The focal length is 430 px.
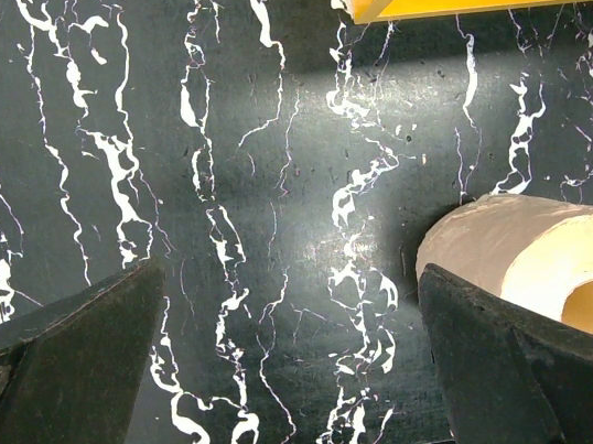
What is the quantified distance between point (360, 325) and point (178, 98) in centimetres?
20.9

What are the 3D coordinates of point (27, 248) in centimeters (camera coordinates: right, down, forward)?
(-18.4, 1.8, 29.2)

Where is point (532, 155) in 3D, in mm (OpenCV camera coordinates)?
(174, -49, 317)

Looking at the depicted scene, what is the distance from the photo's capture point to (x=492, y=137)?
0.311 m

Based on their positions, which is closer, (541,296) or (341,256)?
(541,296)

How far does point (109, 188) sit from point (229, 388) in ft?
0.557

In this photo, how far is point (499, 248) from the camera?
0.763ft

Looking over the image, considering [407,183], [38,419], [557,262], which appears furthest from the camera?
[407,183]

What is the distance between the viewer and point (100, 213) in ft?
0.961

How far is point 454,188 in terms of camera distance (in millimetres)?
315

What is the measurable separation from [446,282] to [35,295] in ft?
0.941

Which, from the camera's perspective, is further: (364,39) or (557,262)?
(364,39)

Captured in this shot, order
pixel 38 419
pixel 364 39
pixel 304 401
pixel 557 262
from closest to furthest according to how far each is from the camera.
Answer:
pixel 38 419 < pixel 557 262 < pixel 364 39 < pixel 304 401

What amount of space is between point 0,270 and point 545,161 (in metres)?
0.397

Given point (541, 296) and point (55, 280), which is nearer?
point (541, 296)

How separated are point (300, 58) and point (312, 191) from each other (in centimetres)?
9.0

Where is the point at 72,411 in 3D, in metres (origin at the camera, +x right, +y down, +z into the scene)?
(-0.048, 0.040, 0.091)

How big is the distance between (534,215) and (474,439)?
6.70 inches

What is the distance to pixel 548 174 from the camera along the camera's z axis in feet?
1.051

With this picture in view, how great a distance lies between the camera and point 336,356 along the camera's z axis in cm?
33.0

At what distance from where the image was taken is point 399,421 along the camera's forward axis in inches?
13.59

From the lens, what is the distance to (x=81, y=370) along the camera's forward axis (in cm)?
9.5

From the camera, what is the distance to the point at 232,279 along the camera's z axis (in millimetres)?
311
